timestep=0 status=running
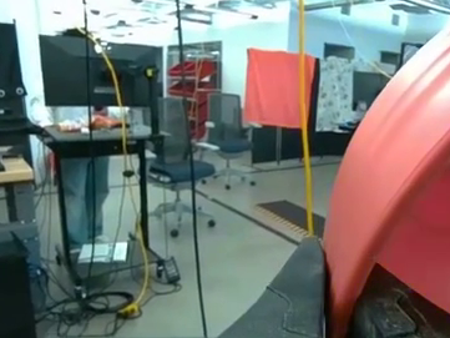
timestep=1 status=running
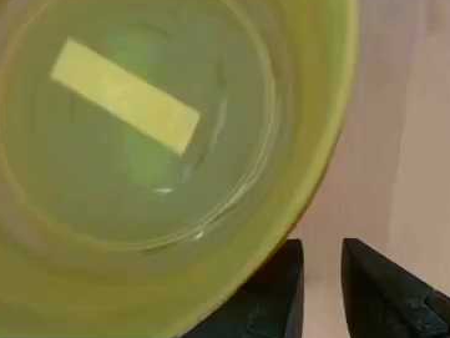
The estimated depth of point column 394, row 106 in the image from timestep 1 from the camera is 0.3 m.
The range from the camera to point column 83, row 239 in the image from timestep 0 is 2.8 m.
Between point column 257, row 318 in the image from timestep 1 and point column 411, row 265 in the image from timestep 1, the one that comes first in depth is point column 257, row 318 in the image from timestep 1.
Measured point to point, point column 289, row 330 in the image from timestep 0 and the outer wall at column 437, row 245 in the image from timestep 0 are 0.1 m apart.
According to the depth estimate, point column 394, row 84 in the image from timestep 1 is 0.3 m from the camera.
